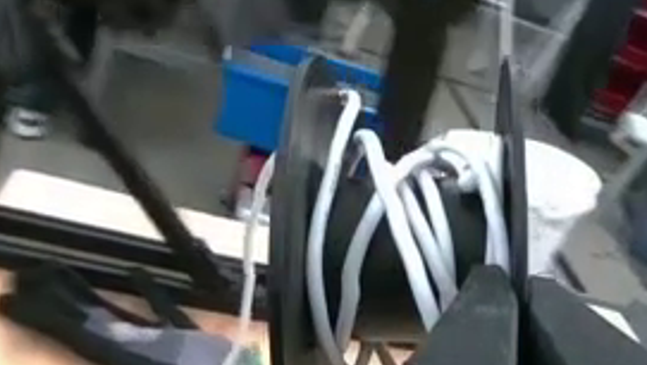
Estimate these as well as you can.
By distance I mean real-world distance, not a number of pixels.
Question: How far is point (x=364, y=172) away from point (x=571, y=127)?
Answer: About 180.9 inches.

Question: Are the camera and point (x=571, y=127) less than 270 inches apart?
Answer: Yes.

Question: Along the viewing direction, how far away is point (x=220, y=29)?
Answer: About 6.5 inches.

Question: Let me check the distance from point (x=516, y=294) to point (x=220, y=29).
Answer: About 3.7 inches.

